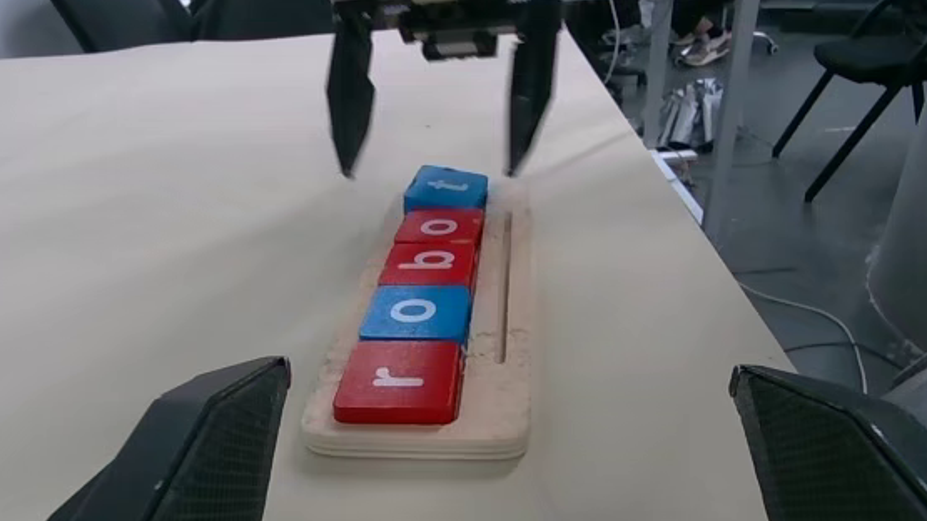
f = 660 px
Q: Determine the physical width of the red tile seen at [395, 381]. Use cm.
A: ~3.2 cm
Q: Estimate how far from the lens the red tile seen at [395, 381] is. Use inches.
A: ~7.0 in
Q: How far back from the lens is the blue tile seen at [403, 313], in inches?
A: ~8.1 in
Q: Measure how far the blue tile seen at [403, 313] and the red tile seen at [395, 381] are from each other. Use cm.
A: ~3.4 cm
